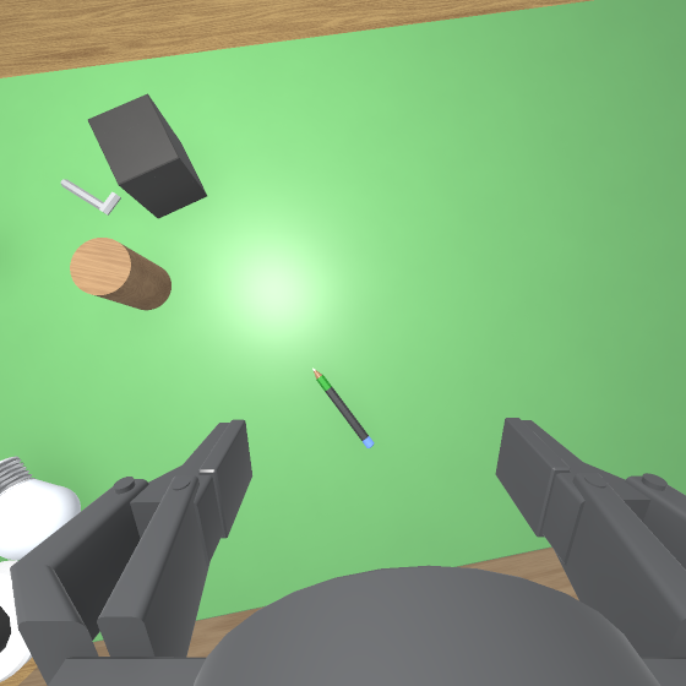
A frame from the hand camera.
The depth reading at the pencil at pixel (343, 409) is 11.3 inches.
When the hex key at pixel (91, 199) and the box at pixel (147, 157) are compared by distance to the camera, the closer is the box.
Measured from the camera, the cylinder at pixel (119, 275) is 9.5 inches away.
